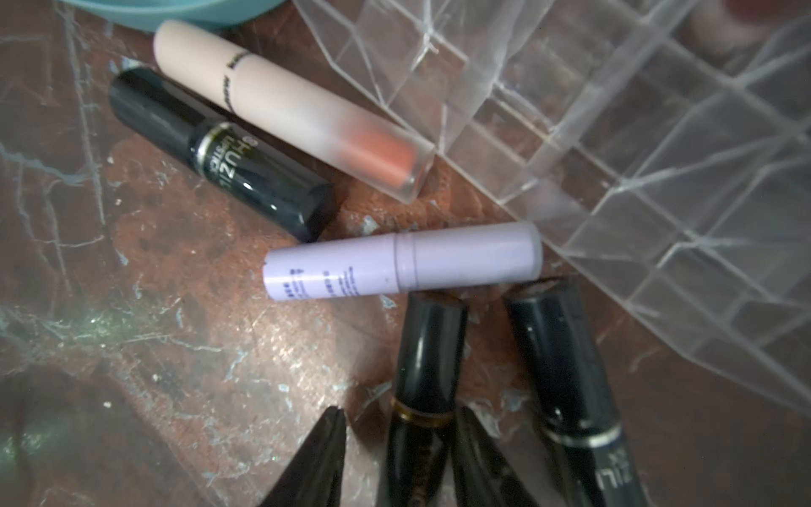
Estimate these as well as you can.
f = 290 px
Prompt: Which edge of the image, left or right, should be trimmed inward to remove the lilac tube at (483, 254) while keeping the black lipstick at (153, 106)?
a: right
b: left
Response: a

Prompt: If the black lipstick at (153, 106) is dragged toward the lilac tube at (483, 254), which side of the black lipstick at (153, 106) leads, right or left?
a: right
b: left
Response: a

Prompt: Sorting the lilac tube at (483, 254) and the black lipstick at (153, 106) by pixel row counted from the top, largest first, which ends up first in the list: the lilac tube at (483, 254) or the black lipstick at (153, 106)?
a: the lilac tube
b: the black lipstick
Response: a

